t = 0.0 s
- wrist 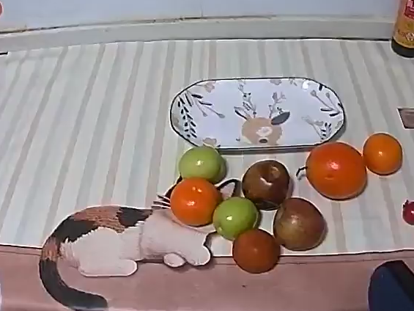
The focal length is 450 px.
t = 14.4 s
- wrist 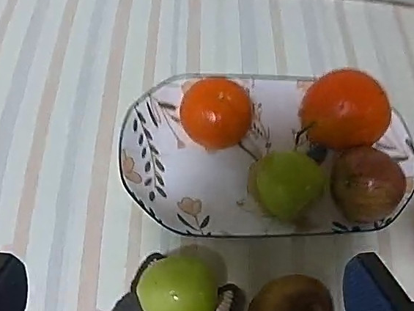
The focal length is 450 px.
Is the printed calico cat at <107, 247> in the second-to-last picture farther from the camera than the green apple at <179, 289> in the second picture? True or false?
True
